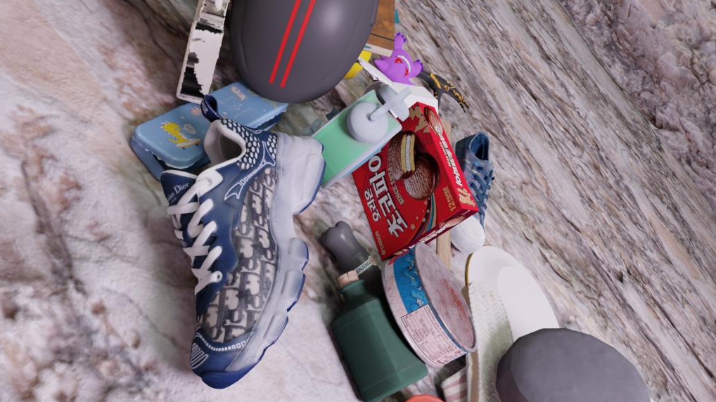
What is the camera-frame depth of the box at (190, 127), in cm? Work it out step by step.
Opposite edges: (148, 171), (285, 103)
Real size across the line of sight ~ 16.1 cm
Apparent size = sqrt((285 - 148)**2 + (171 - 103)**2) = 153 px
Focal length ~ 650 px
Depth = focal length * real size / apparent size = 650 * 16.1 / 153 = 68.4 cm
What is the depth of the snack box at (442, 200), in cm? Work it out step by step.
Opposite edges: (411, 105), (459, 223)
Real size across the line of sight ~ 15.9 cm
Apparent size = sqrt((459 - 411)**2 + (223 - 105)**2) = 127 px
Depth = focal length * real size / apparent size = 650 * 15.9 / 127 = 81.4 cm
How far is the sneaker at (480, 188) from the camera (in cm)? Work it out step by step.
Opposite edges: (477, 132), (471, 253)
Real size across the line of sight ~ 18.8 cm
Apparent size = sqrt((477 - 471)**2 + (253 - 132)**2) = 121 px
Depth = focal length * real size / apparent size = 650 * 18.8 / 121 = 101.0 cm
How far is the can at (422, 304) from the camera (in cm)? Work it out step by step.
Opposite edges: (402, 254), (456, 359)
Real size across the line of sight ~ 12.8 cm
Apparent size = sqrt((456 - 402)**2 + (359 - 254)**2) = 118 px
Depth = focal length * real size / apparent size = 650 * 12.8 / 118 = 70.5 cm
